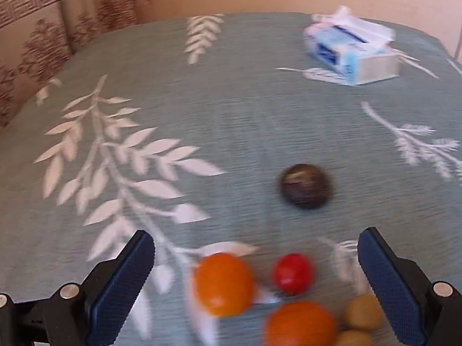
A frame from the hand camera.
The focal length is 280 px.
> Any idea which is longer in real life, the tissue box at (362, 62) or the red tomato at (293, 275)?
tissue box
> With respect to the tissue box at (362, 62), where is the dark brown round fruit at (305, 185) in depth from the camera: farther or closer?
closer
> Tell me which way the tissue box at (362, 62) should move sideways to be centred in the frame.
left
